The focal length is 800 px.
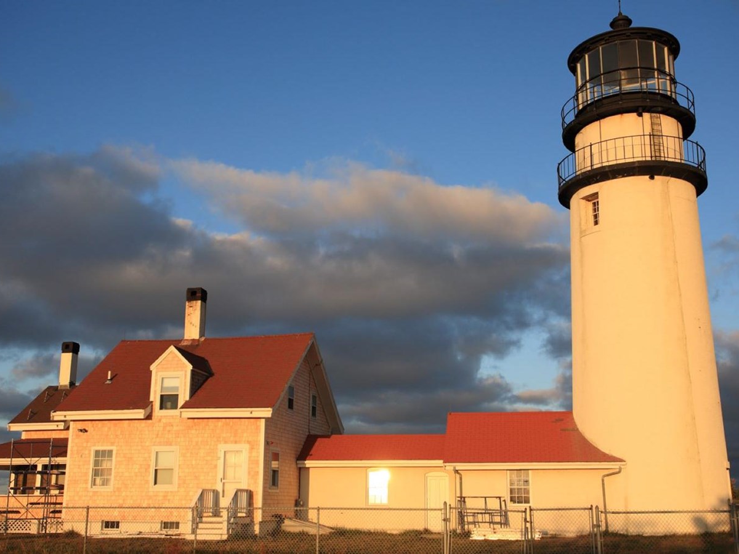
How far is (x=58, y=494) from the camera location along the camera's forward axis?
30125 mm

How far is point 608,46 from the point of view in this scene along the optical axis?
2643 centimetres

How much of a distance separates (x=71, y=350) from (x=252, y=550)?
21.8 m

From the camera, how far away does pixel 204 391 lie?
90.8 ft

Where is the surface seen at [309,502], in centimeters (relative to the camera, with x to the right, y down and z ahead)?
(-211, 794, 2827)

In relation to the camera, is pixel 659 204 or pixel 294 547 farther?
pixel 659 204

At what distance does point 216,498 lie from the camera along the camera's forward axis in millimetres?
25620

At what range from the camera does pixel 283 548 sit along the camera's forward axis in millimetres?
20268

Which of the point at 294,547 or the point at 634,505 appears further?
the point at 634,505

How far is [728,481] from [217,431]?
16.2m

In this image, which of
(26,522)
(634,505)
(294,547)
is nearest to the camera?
(294,547)

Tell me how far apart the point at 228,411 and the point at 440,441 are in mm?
7552

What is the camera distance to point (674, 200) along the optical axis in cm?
2558

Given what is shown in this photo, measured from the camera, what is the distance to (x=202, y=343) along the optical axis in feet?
101

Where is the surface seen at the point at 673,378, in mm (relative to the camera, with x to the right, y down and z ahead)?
(9236, 3099, 24273)

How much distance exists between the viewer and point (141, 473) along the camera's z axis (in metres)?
26.9

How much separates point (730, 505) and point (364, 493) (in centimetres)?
1156

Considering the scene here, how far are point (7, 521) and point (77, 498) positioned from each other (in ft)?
9.45

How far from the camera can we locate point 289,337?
29953 millimetres

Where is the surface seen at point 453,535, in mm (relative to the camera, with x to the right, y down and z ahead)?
(2492, 7657, 23762)

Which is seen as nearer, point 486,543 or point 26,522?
point 486,543

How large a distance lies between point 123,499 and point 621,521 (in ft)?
52.6

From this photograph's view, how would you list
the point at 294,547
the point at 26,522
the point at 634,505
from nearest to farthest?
the point at 294,547, the point at 634,505, the point at 26,522
